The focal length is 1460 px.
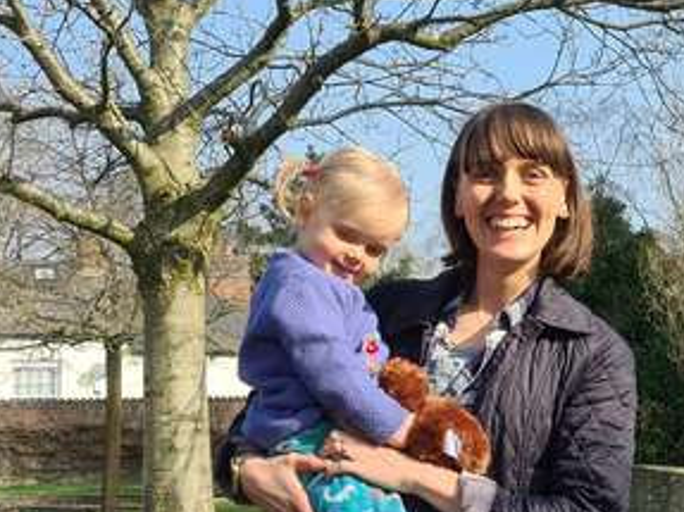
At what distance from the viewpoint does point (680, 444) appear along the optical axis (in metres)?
19.3

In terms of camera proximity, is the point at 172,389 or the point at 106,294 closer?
the point at 172,389

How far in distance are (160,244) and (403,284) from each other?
7828 mm

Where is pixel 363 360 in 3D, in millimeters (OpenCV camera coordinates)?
(43, 210, 2927)

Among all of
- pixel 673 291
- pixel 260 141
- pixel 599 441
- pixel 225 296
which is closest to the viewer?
pixel 599 441

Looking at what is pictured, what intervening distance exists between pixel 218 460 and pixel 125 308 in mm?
22371

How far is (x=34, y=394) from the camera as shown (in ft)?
172

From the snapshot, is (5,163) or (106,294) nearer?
(5,163)

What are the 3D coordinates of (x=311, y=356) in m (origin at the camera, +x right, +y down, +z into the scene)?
(-0.06, 0.20, 2.90)

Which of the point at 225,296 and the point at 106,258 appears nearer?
the point at 106,258

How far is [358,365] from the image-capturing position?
2.89 metres

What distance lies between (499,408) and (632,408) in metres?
0.25

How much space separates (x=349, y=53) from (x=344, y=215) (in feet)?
21.8

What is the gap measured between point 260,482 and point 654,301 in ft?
52.6

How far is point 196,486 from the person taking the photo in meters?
11.0

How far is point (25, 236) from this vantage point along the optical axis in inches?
1035

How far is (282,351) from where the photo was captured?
3.01 metres

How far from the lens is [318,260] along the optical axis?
3131 mm

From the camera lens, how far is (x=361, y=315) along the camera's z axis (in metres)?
3.03

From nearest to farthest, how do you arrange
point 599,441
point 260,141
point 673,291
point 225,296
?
1. point 599,441
2. point 260,141
3. point 673,291
4. point 225,296

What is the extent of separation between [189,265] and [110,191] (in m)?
6.03

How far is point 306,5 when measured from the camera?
34.6ft

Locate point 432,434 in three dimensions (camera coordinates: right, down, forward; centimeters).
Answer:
(17, 34, 274)
